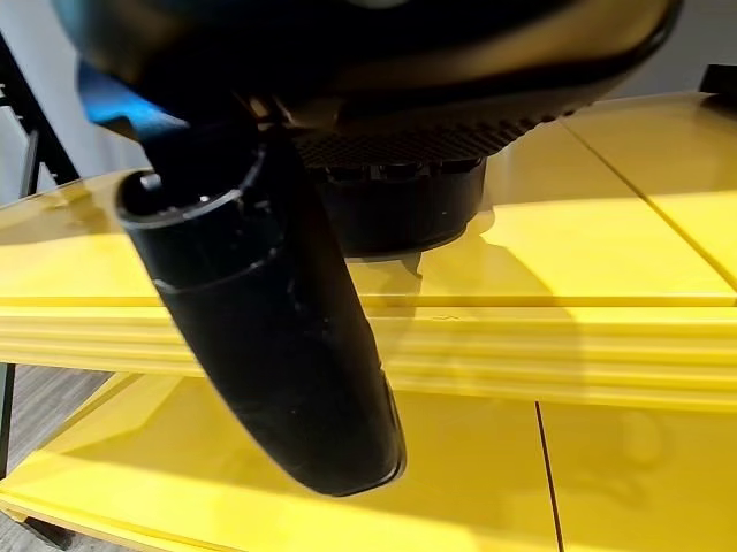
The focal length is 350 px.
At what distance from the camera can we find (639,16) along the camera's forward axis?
0.045m

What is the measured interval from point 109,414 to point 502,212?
0.811m

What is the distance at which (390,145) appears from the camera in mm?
70

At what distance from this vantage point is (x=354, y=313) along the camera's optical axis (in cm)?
6.4

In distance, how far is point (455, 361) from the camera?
0.435ft

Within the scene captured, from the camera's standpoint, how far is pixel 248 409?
0.061m

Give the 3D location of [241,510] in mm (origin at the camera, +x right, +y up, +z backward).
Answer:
(-177, -316, -485)

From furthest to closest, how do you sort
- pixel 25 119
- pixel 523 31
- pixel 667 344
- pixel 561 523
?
pixel 25 119 > pixel 561 523 > pixel 667 344 > pixel 523 31

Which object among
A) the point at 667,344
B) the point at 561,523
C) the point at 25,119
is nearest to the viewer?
the point at 667,344

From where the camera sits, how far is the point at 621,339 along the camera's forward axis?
4.59 inches

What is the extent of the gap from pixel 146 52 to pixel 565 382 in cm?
14.2

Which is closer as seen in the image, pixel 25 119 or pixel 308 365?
pixel 308 365

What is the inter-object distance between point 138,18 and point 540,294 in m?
0.129

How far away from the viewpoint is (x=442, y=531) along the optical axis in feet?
1.345

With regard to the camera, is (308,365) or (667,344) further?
(667,344)

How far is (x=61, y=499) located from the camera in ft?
1.788

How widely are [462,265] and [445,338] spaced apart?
3.6 centimetres

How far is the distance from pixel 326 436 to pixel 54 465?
0.814 meters

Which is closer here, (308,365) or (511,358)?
(308,365)

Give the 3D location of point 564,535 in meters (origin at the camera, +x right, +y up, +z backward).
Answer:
(0.220, -0.281, -0.386)

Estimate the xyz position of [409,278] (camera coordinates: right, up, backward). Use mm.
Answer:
(18, 3, -148)

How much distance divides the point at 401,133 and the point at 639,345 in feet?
0.361

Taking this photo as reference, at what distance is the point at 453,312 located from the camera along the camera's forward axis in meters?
0.132
